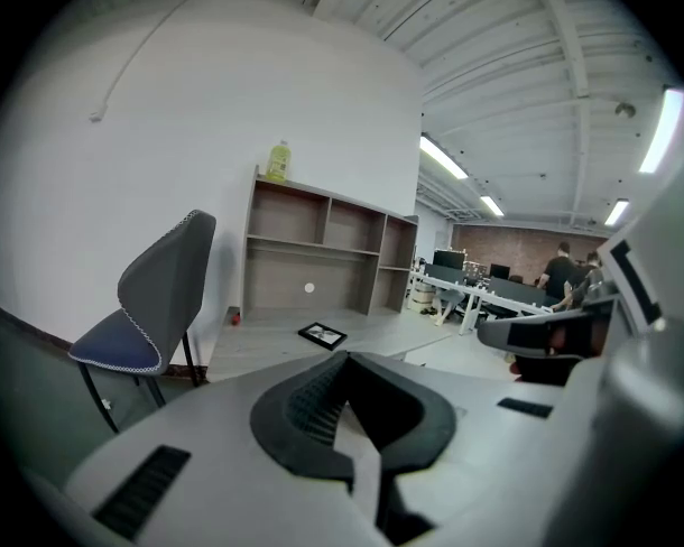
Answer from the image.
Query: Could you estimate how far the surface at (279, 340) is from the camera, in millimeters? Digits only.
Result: 547
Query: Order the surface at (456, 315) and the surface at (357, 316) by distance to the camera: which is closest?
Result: surface at (357, 316)
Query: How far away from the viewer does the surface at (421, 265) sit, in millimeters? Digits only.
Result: 3541
